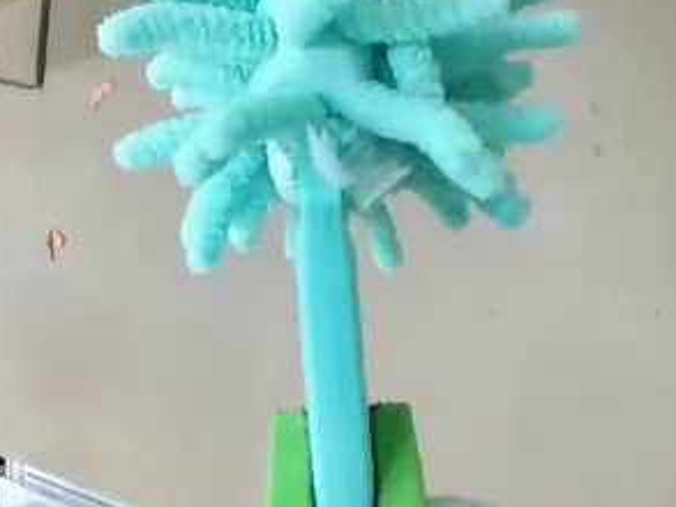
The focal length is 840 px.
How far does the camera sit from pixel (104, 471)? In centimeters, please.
85.7cm
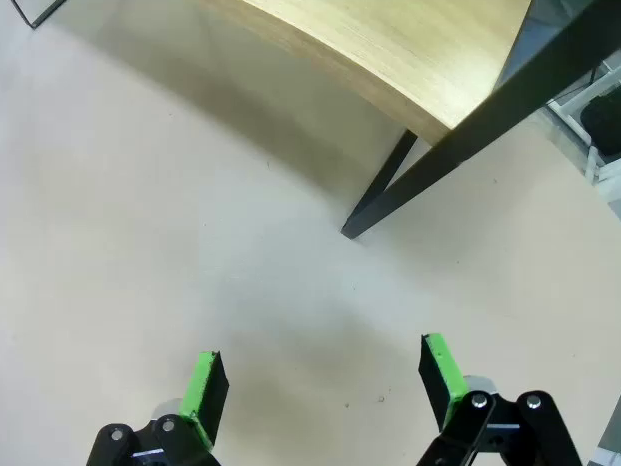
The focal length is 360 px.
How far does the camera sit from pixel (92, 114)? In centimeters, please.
27.8cm
